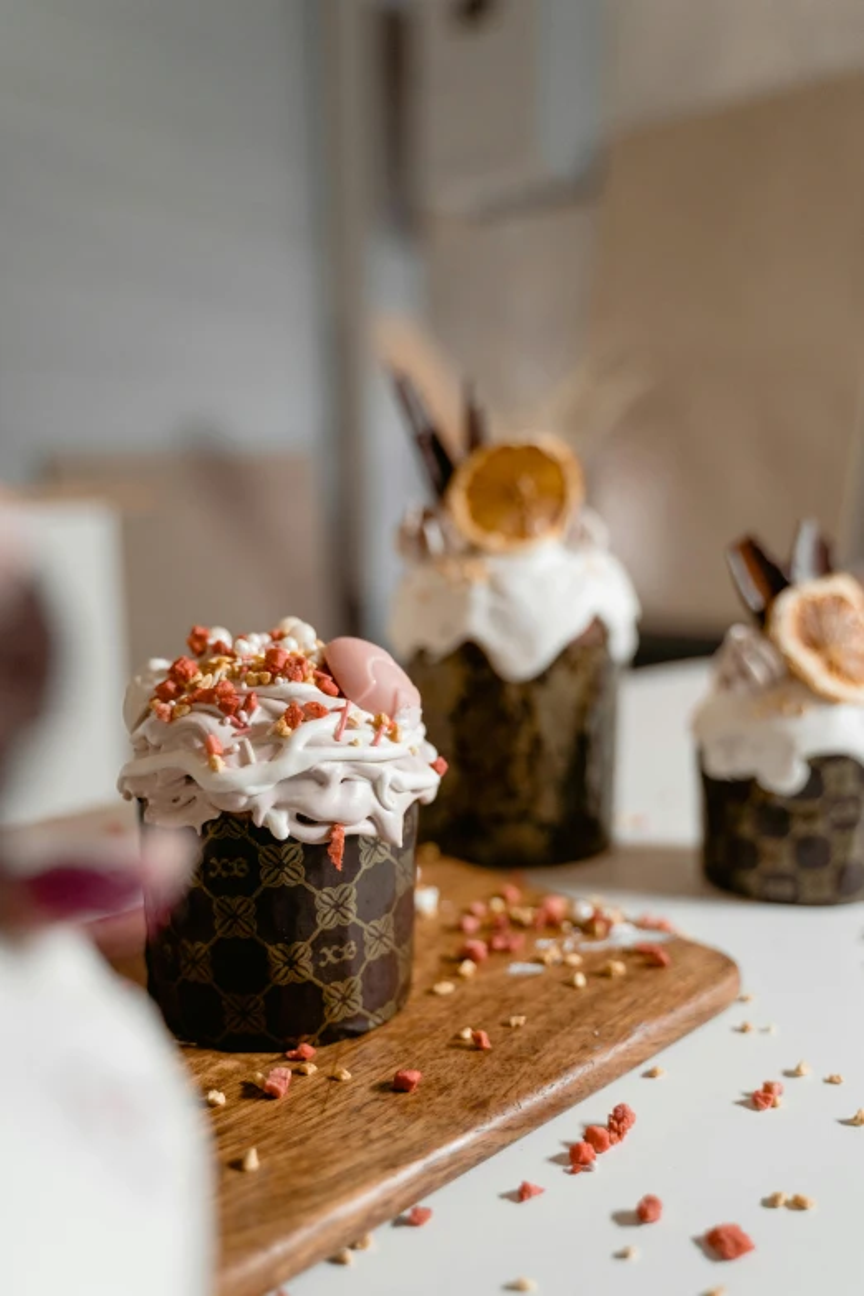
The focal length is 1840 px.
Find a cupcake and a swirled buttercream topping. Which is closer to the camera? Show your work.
Cupcake: at (512, 644), depth ~ 57.2 cm
Swirled buttercream topping: at (272, 740), depth ~ 46.1 cm
Depths: 46.1 < 57.2
Answer: swirled buttercream topping
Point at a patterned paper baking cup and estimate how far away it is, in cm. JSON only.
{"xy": [283, 939], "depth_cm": 46.4}
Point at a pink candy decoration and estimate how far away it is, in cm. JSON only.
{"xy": [369, 677], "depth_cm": 48.1}
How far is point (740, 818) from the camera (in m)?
0.553
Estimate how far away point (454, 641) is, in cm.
57.4
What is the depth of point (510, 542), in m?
0.586
